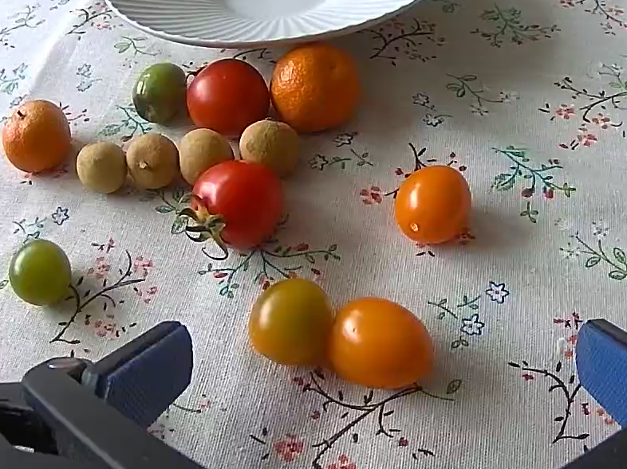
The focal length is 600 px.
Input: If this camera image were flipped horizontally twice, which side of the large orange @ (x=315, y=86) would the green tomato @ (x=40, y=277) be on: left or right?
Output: left
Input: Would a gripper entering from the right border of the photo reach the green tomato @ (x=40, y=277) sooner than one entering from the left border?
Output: no
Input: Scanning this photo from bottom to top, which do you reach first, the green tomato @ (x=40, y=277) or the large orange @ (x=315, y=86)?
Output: the green tomato
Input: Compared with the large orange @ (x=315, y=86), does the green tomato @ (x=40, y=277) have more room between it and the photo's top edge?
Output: yes
